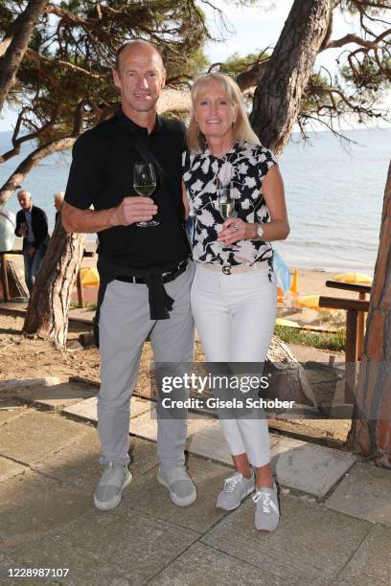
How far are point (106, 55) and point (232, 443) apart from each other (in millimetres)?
6288

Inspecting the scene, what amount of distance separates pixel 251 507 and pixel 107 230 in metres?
1.31

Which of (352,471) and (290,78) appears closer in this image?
(352,471)

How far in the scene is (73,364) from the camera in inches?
186

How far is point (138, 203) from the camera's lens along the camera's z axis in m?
2.05

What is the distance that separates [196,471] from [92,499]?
52cm

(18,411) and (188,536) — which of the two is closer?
(188,536)

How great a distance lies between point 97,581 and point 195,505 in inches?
23.2

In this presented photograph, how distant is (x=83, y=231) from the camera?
234 cm

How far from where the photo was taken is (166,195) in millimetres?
2375

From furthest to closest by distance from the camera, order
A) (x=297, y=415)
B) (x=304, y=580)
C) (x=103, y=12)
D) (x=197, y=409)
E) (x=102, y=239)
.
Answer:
1. (x=103, y=12)
2. (x=297, y=415)
3. (x=197, y=409)
4. (x=102, y=239)
5. (x=304, y=580)

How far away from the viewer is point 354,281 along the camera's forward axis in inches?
422

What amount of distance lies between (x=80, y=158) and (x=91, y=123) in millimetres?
6336

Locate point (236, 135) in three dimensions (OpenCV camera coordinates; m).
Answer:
(0.16, -0.61, 2.30)

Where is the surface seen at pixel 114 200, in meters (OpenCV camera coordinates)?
(-0.32, -0.37, 2.34)

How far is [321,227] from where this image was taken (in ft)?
109

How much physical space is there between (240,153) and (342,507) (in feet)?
4.98

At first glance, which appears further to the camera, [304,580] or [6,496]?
[6,496]

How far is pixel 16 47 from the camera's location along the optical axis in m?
5.60

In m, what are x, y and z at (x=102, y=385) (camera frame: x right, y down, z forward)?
(-0.40, 0.40, 2.54)

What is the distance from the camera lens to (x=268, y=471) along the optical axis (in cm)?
238

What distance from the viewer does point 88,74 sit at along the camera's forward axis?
7.02 metres

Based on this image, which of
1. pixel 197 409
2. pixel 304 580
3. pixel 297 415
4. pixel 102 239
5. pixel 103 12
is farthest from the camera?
pixel 103 12
